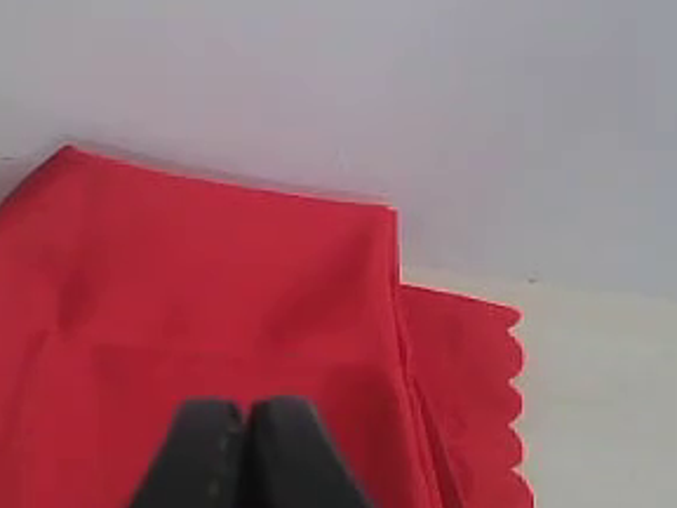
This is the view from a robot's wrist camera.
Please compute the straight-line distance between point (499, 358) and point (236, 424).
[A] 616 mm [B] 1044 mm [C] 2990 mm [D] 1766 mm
[A] 616 mm

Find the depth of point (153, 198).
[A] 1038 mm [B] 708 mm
[B] 708 mm

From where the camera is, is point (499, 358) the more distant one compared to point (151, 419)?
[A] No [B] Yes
[B] Yes

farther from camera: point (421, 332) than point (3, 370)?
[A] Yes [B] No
[A] Yes

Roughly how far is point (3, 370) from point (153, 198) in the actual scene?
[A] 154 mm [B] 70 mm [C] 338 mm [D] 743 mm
[A] 154 mm

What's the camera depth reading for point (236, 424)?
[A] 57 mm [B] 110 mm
[B] 110 mm

